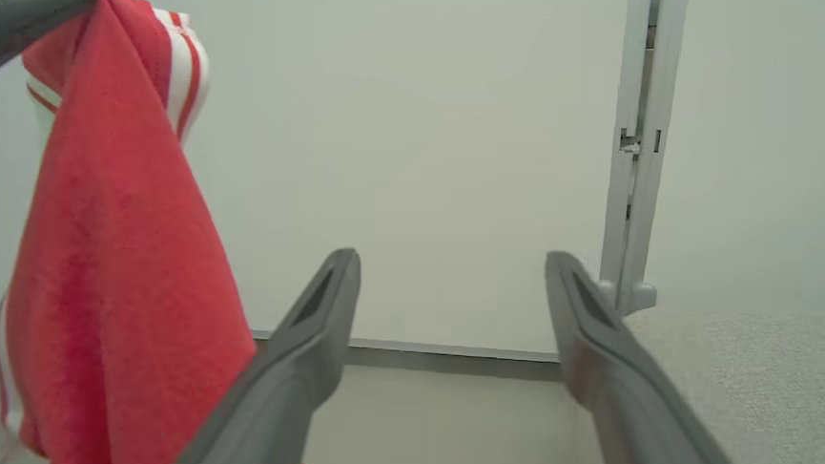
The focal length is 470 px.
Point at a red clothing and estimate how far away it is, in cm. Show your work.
Position in the image: (119, 339)
Opposite edges: (16, 265), (235, 290)
Size in pixels = √((235 − 16)² + (290 − 265)²) = 220 px
Real size ≈ 6.8 cm
Distance = focal length × real size ÷ size in pixels = 470 × 6.8 ÷ 220 = 14.5 cm
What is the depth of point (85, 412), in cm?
14.8
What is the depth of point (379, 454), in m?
0.768
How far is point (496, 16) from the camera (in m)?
0.709
